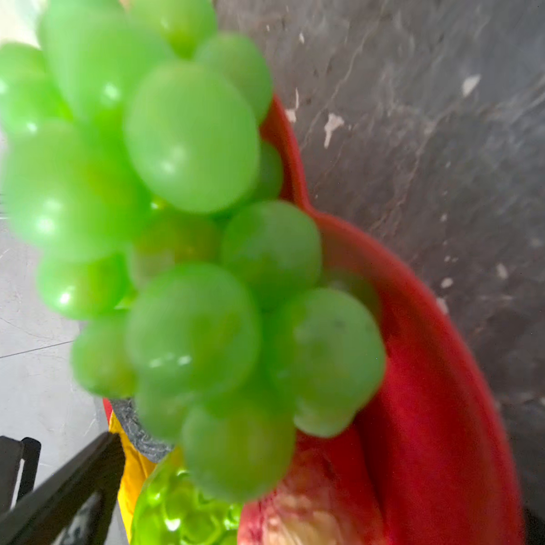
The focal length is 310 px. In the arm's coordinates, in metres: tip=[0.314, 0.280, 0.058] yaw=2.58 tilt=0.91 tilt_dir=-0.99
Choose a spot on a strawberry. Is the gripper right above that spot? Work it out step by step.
Strawberry: pixel (308, 500)
Spot straight below the gripper: (356, 393)
Error right in the image: about 0.014 m, ignoring height (the point only appears left of the landing spot because of the viewpoint)
Error up in the image: about -0.009 m
Image right, in the arm's axes = (cos(yaw), sin(yaw)) = (cos(2.58), sin(2.58)) = (-0.846, 0.533)
Image up, in the arm's axes = (-sin(yaw), cos(yaw)) = (-0.533, -0.846)
Move = error right * image right + error up * image up = 0.014 * (-0.846, 0.533) + (-0.009) * (-0.533, -0.846) = (-0.007, 0.015) m
Target = tip + move = (0.314, 0.280) + (-0.007, 0.015) = (0.307, 0.295) m
Length of the move = sqrt((-0.007)^2 + 0.015^2) = 0.017 m
Lined up (within 0.02 m)? 0.017 < 0.02, so yes
